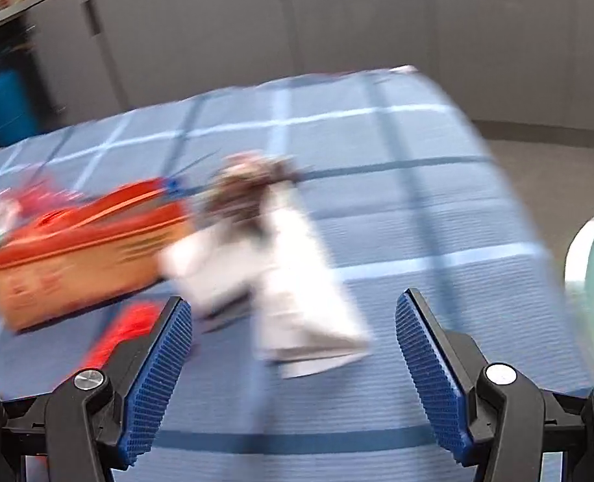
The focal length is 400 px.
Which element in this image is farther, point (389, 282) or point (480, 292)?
point (389, 282)

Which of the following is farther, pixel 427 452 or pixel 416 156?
pixel 416 156

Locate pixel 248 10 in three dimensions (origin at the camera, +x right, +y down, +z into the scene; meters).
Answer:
(-0.150, -0.707, 1.086)

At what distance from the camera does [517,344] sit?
0.177 meters

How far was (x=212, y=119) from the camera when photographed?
1.377 feet

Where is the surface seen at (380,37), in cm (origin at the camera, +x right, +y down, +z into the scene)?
(24.5, -57.8, 102.6)

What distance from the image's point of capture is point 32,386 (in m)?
0.202

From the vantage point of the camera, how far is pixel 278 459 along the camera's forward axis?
162 mm

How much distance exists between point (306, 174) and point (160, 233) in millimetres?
131

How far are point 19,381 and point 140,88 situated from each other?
4.840 ft

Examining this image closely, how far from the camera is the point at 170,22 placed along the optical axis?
1.186 m

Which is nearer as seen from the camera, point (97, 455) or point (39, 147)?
point (97, 455)

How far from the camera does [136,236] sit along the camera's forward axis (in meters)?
0.240

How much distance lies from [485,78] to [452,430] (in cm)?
117.9

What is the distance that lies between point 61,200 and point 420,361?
0.338 metres

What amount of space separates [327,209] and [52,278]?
197 mm

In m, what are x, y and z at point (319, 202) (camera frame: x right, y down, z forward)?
(0.017, -0.028, 0.291)

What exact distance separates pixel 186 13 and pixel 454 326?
1.321 metres

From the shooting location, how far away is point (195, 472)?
0.160 meters

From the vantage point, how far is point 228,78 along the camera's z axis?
4.213 feet

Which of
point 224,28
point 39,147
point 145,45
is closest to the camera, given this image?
point 39,147

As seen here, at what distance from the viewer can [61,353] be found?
0.221m

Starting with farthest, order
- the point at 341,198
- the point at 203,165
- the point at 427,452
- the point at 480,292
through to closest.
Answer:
the point at 203,165 > the point at 341,198 > the point at 480,292 > the point at 427,452
